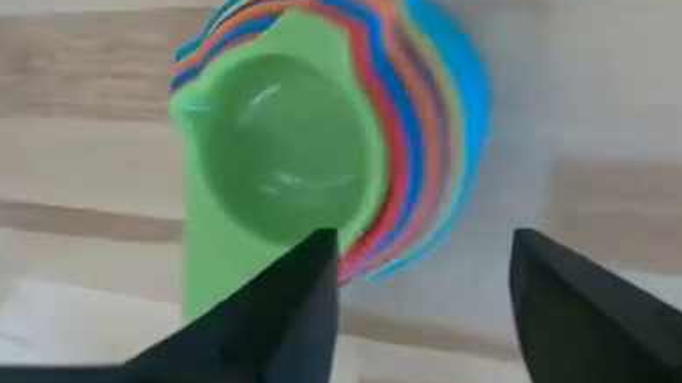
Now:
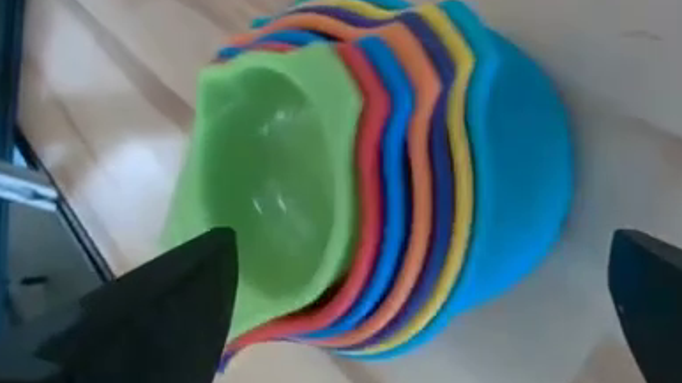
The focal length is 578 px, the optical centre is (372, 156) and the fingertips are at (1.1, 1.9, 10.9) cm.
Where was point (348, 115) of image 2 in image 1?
[342, 50]
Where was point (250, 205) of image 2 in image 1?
[262, 192]
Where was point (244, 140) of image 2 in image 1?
[231, 138]
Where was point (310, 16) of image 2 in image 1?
[253, 8]
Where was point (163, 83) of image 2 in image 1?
[40, 204]
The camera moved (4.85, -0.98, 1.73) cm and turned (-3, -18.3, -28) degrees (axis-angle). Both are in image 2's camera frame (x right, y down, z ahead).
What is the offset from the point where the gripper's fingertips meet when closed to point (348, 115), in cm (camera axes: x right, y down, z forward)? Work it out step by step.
Match in image 1: (342, 50)
Lens distortion: small
With the camera's turn undone = (342, 50) rotated by (3, 18.3, 28) degrees = (589, 58)
Shift in x = 589 - 348 = 241 px
Pixels from centre = 589 - 372 = 217 px
Depth = (focal length × move right - pixels from centre × move ahead) / shift = (578 × 4.85 - 217 × 1.73) / 241 = (2803.3 - 375.41) / 241 = 2427.89 / 241 = 10.1 cm
Right of the camera = (x - centre x) × depth / focal length = (348 - 372) × 10.1 / 578 = -0.4 cm
Down from the camera = (y - centre y) × depth / focal length = (115 - 156) × 10.1 / 578 = -0.7 cm
From the fingertips = (right, down, depth) - fingertips = (-0.4, -0.7, 10.1) - (1.1, 1.9, 10.9) = (-1.5, -2.6, -0.8) cm
Is that point where the fingertips would close? no
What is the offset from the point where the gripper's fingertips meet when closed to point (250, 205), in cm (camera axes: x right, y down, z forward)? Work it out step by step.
Match in image 1: (262, 192)
Lens distortion: small
With the camera's turn undone = (262, 192) rotated by (3, 18.3, 28) degrees = (444, 151)
Shift in x = 444 - 250 = 194 px
Pixels from centre = 444 - 372 = 72 px
Depth = (focal length × move right - pixels from centre × move ahead) / shift = (578 × 4.85 - 72 × 1.73) / 194 = (2803.3 - 124.56) / 194 = 2678.74 / 194 = 13.8 cm
Right of the camera = (x - centre x) × depth / focal length = (250 - 372) × 13.8 / 578 = -2.9 cm
Down from the camera = (y - centre y) × depth / focal length = (205 - 156) × 13.8 / 578 = 1.2 cm
From the fingertips = (right, down, depth) - fingertips = (-2.9, 1.2, 13.8) - (1.1, 1.9, 10.9) = (-4.0, -0.7, 2.9) cm
Is that point where the fingertips would close? no
